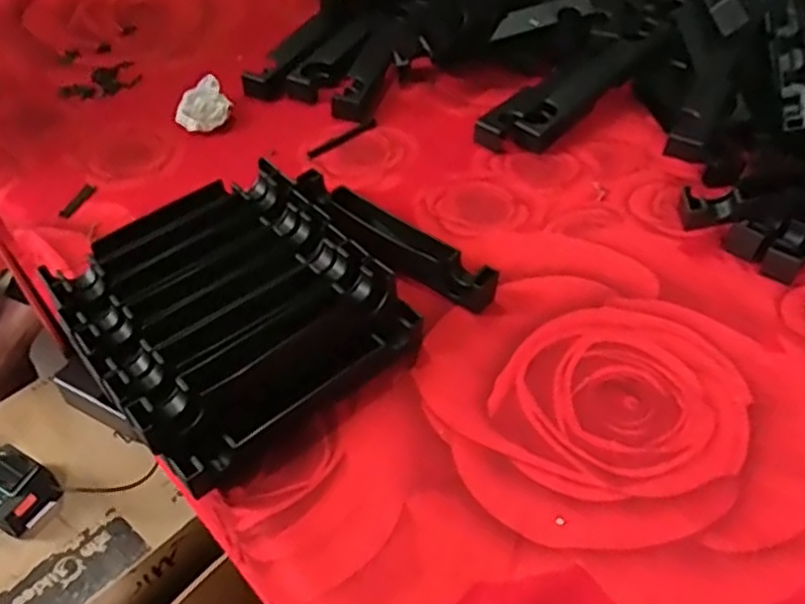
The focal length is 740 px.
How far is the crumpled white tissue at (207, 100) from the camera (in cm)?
72.9
